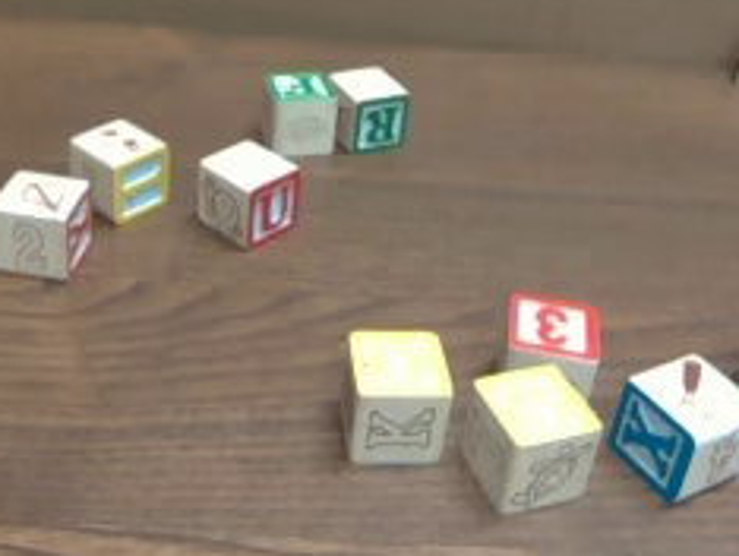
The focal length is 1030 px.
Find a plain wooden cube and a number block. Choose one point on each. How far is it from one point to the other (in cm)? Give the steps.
Plain wooden cube: at (528, 431), depth ≈ 30.5 cm
Number block: at (683, 437), depth ≈ 31.1 cm
Difference across the image ≈ 4.9 cm
Depth difference = 31.1 − 30.5 = 0.6 cm
Distance = √(difference across the image² + depth difference²) = √(4.9² + 0.6²) = 4.9 cm
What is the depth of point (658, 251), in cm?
44.8
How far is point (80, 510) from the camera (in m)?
0.30
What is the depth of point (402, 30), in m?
0.63
